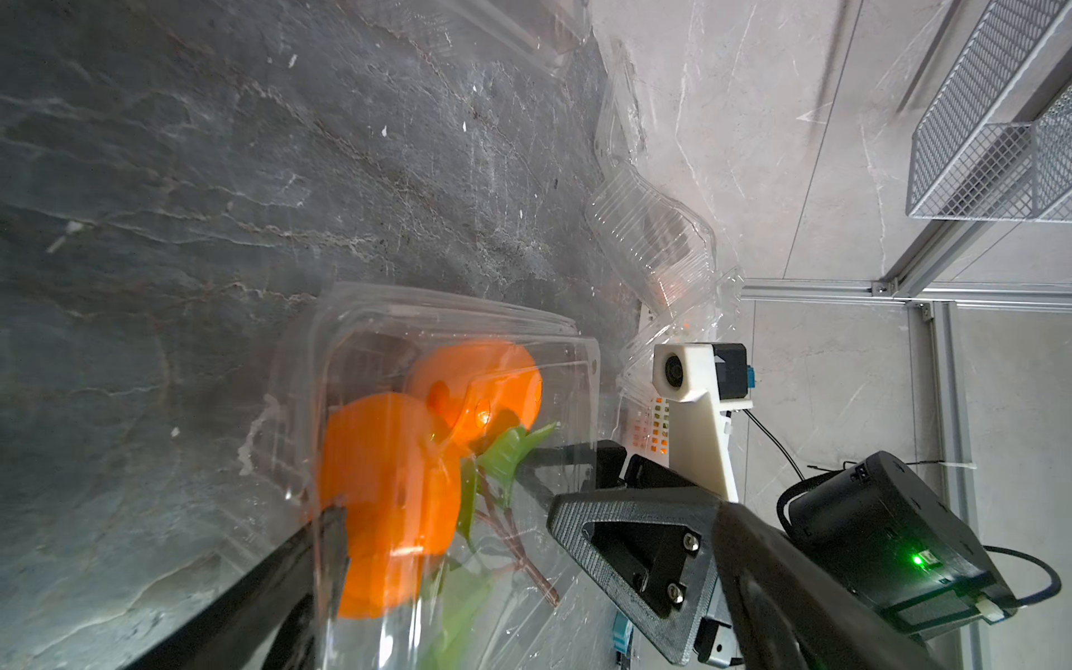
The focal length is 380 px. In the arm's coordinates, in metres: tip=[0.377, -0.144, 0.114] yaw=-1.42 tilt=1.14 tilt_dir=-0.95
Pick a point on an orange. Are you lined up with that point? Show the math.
Orange: pixel (388, 470)
Going straight down, the gripper lands at: (419, 497)
Offset right in the image ≈ -0.006 m
Offset up in the image ≈ 0.009 m
Image right, in the arm's axes = (cos(yaw), sin(yaw)) = (cos(-1.42), sin(-1.42)) = (0.150, -0.989)
Image up, in the arm's axes = (-sin(yaw), cos(yaw)) = (0.989, 0.150)
Move = offset right * image right + offset up * image up = -0.006 * (0.150, -0.989) + 0.009 * (0.989, 0.150) = (0.008, 0.007) m
Target = tip + move = (0.377, -0.144) + (0.008, 0.007) = (0.385, -0.137) m
Distance to move = sqrt(0.008^2 + 0.007^2) = 0.011 m
Lined up (within 0.02 m)? 0.011 < 0.02, so yes
